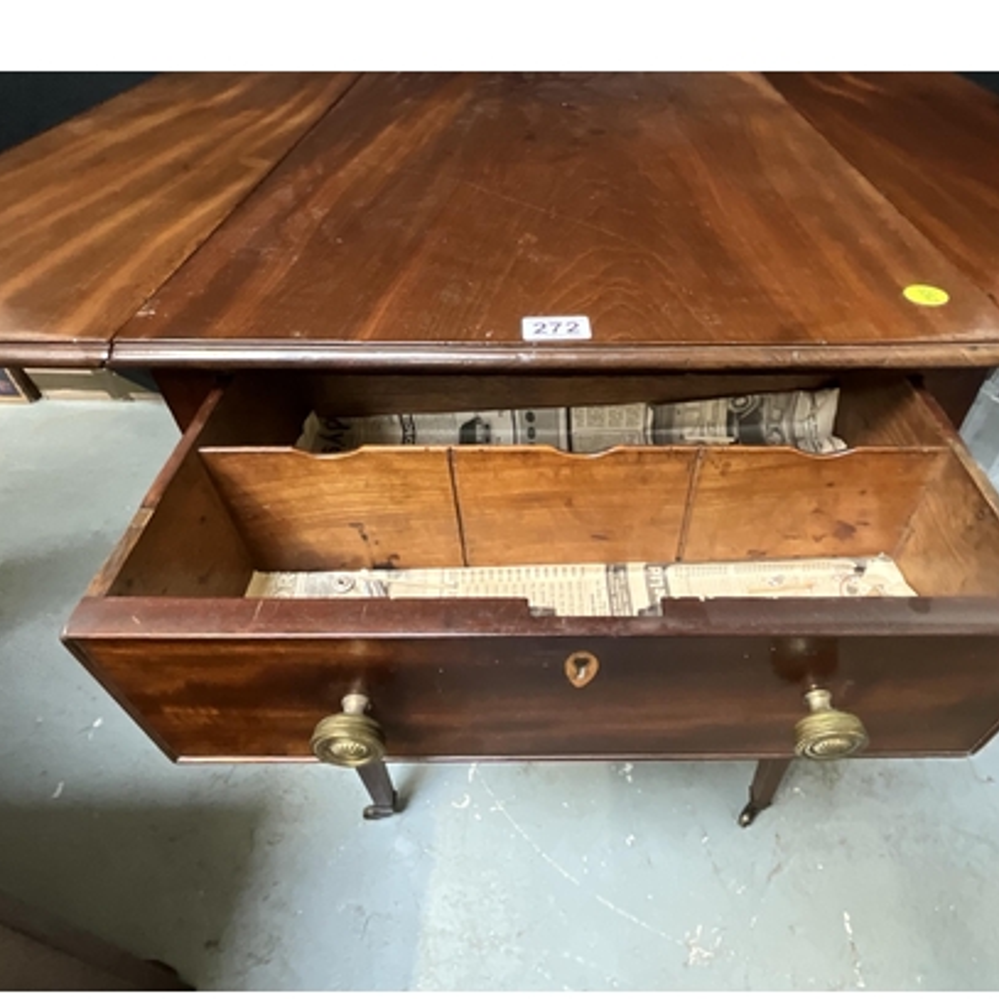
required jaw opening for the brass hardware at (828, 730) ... 39mm
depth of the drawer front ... 451mm
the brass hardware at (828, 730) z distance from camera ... 434mm
